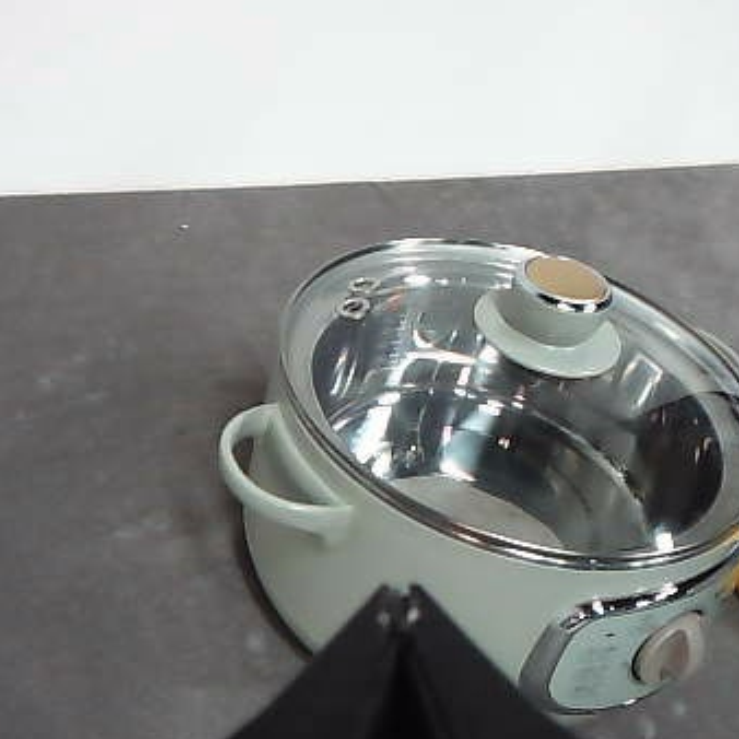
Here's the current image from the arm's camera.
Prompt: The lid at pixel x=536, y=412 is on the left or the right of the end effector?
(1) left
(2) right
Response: 2

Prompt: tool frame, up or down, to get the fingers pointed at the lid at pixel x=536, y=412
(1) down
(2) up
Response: 1

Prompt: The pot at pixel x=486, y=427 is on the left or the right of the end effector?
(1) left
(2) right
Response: 2

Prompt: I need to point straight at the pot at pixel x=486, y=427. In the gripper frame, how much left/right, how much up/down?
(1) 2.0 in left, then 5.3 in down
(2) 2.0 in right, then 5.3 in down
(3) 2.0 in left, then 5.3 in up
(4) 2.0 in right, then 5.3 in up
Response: 2

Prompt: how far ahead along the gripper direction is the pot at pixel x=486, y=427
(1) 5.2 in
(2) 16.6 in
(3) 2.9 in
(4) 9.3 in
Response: 2

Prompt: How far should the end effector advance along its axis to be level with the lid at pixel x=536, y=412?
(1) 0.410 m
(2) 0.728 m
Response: 1

